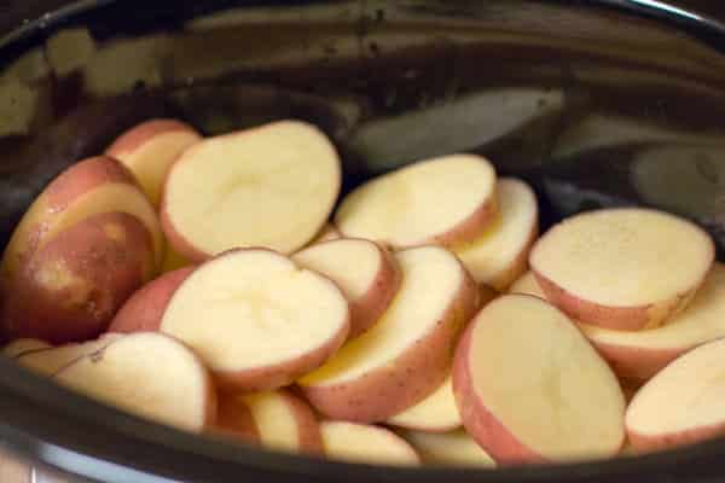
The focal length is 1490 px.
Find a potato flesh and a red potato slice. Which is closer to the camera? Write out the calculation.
Potato flesh: pixel (625, 257), depth ≈ 50.7 cm
Red potato slice: pixel (257, 319), depth ≈ 46.0 cm
Depths: 46.0 < 50.7
Closer to the camera: red potato slice
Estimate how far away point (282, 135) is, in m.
0.54
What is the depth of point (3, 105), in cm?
48.8
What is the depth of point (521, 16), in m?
0.51
